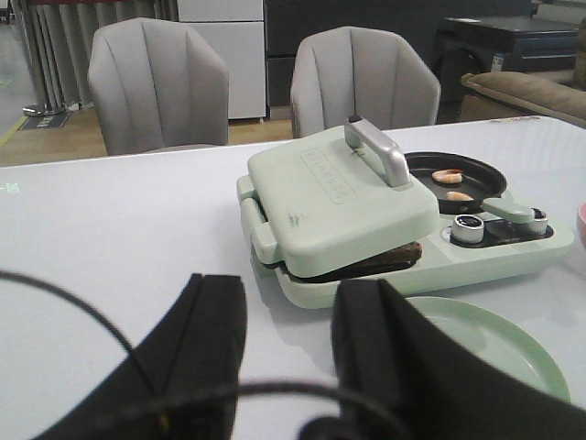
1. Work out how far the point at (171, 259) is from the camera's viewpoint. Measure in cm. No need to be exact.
58 cm
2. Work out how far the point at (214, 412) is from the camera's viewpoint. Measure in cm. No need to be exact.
7 cm
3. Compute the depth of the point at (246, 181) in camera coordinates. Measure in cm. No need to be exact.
59 cm
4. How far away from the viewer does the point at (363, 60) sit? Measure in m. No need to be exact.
1.45 m
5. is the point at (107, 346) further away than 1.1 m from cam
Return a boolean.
false
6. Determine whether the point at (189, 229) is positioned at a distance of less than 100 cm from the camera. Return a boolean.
true
